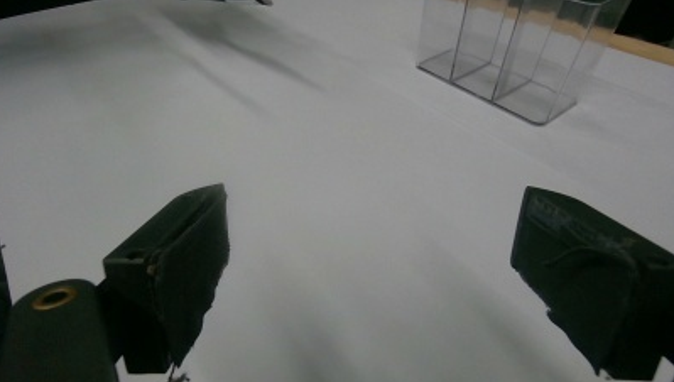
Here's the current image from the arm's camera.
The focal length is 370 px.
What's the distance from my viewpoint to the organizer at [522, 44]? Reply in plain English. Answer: In this image, the depth of the organizer at [522, 44] is roughly 25.2cm.
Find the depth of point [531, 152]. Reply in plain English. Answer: From where the picture was taken, point [531, 152] is about 25.1cm away.
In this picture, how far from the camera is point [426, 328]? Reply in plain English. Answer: From the lens, point [426, 328] is about 16.6cm away.
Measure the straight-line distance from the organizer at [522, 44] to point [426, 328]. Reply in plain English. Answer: The straight-line distance between the organizer at [522, 44] and point [426, 328] is 20.4cm.
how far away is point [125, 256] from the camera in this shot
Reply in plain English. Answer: Looking through the camera, point [125, 256] is about 6.4cm away.
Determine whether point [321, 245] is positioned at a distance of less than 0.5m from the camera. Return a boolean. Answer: True
